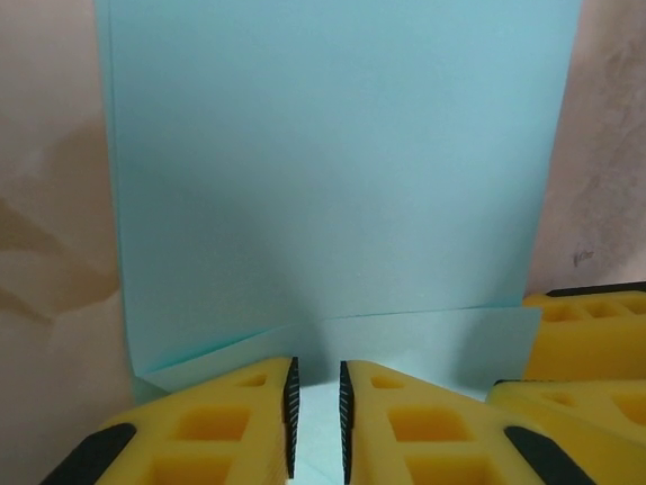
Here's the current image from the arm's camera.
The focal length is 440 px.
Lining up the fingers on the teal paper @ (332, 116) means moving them 0 in to the right and 2 in up.
